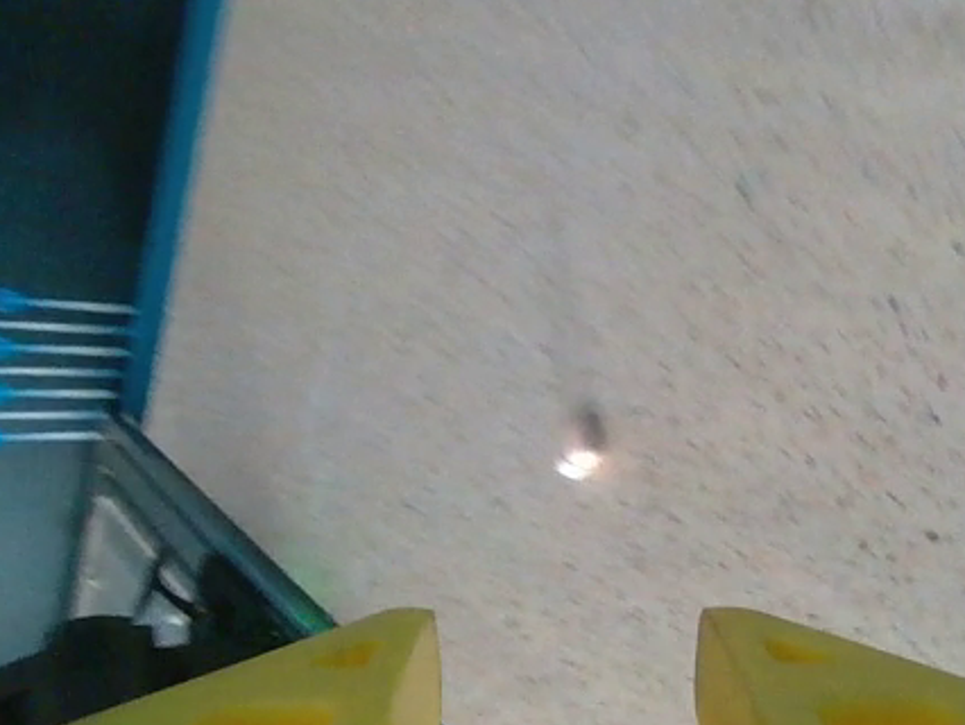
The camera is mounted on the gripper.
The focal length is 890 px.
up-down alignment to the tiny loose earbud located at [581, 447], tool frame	down: 14 centimetres
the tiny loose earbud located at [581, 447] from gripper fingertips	28 centimetres
